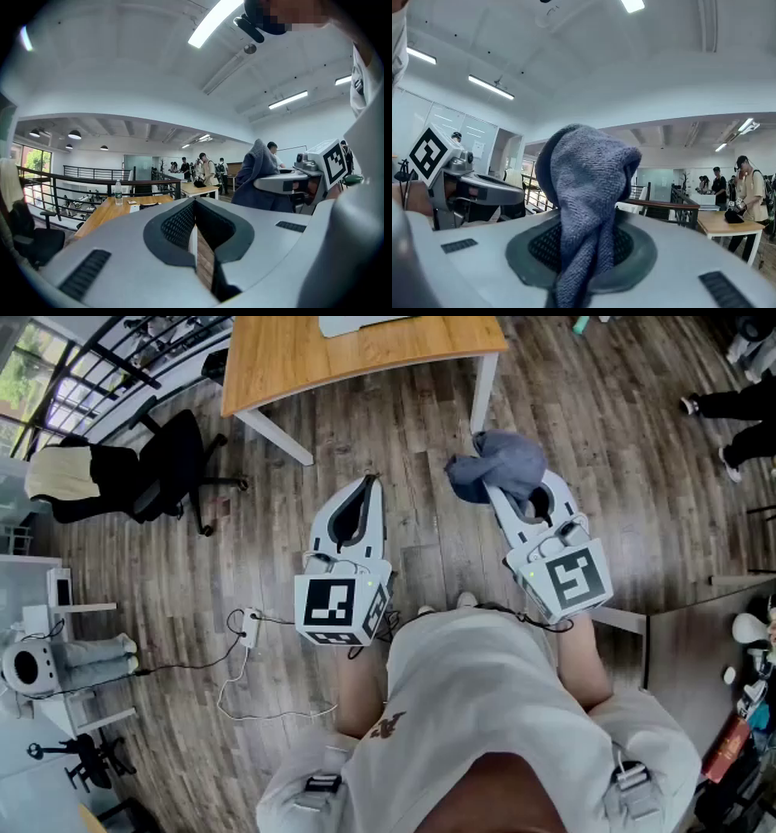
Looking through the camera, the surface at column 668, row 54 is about 5 feet away.
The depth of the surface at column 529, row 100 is 12 feet.
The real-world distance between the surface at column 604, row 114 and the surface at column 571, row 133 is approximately 7 feet.
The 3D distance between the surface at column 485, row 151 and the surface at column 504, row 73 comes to 8 feet.
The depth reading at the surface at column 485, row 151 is 10 feet.
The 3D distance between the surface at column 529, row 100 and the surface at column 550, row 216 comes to 14 feet.
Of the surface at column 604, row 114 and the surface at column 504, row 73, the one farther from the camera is the surface at column 504, row 73.
